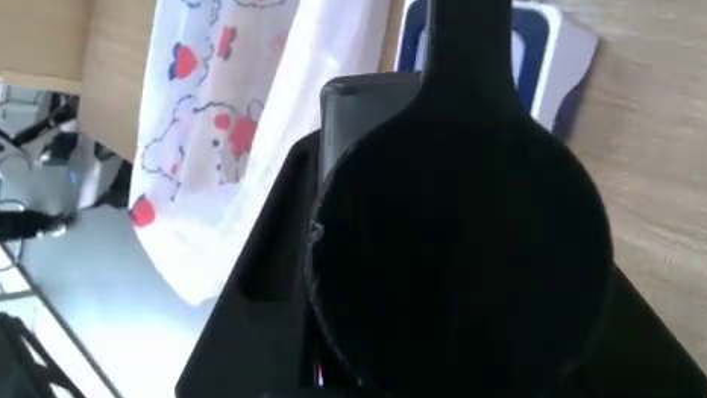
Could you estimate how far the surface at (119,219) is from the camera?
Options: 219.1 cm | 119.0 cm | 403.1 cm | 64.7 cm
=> 219.1 cm
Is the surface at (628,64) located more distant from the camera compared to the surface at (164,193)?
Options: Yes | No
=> No
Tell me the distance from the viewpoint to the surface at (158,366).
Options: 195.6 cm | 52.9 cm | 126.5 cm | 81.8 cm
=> 195.6 cm
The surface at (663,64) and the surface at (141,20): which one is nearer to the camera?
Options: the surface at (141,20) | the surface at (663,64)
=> the surface at (663,64)
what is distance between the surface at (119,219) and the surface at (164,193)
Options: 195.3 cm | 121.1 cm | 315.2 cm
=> 195.3 cm
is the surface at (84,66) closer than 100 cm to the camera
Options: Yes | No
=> Yes
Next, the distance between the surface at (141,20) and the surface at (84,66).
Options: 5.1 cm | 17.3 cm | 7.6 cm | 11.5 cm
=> 17.3 cm
